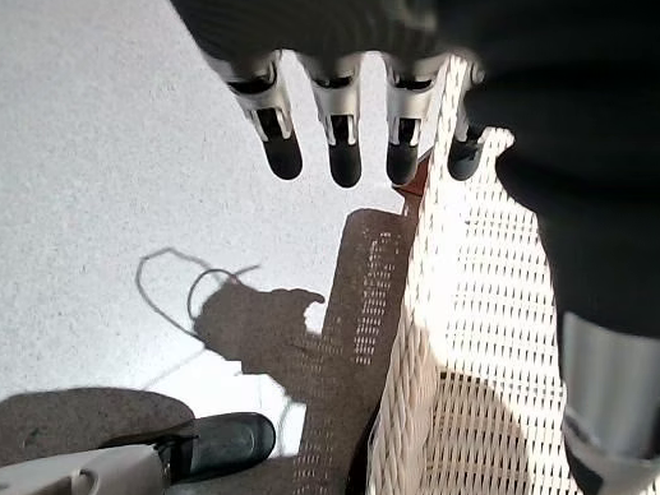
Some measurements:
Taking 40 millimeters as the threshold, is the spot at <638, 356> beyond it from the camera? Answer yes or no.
yes
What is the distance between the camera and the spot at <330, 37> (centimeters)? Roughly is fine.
It's about 8 centimeters away.
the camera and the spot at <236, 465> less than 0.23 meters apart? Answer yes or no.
no
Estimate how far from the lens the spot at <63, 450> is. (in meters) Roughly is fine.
It's 0.43 meters away.
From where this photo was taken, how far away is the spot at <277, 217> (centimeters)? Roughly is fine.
Depth: 56 centimeters.
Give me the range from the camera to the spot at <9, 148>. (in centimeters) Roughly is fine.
The spot at <9, 148> sits about 51 centimeters away.
